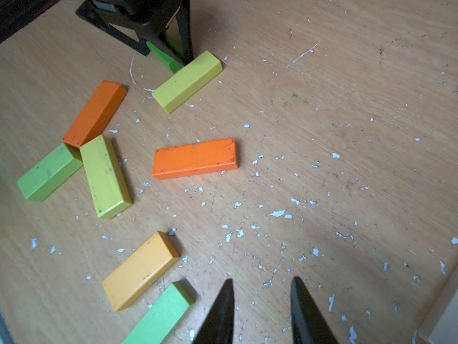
1. Could you estimate how far the yellow-green block at (111, 195) is from the fingertips of the gripper?
Approximately 18.8 cm
2. Could you estimate how far the yellow-orange block at (153, 258) is from the fingertips of the gripper?
Approximately 12.6 cm
3. Could you estimate how far the orange block at (88, 126) is from the fingertips of the gripper?
Approximately 26.9 cm
